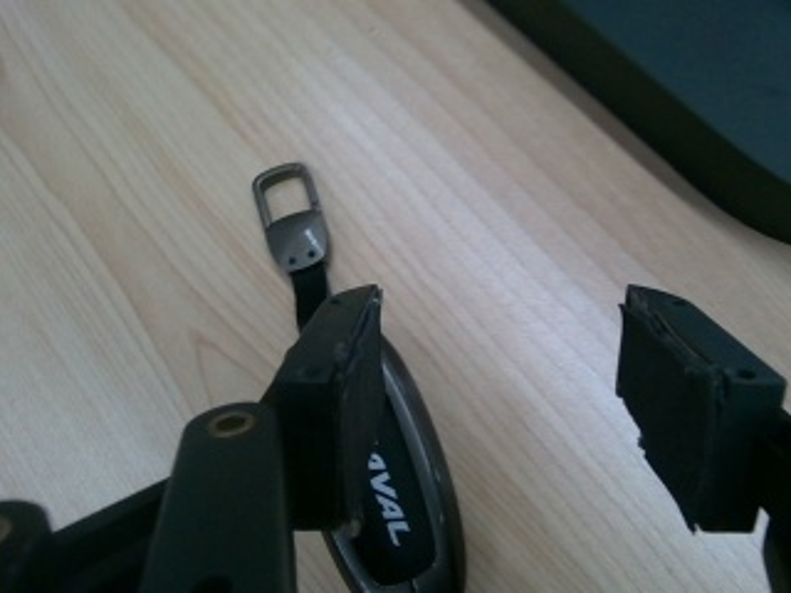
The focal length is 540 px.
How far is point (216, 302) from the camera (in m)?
0.186
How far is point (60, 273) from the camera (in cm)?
19.1
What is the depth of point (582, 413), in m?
0.174
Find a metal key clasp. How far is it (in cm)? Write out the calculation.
Position in the image: (295, 233)
Endpoints: (262, 226), (319, 208)
Span in pixels = √((319 - 262)² + (226 - 208)²) = 60 px
True span ≈ 2.2 cm
Distance from the camera = focal length · true span / span in pixels = 540 · 2.2 / 60 = 19.8 cm
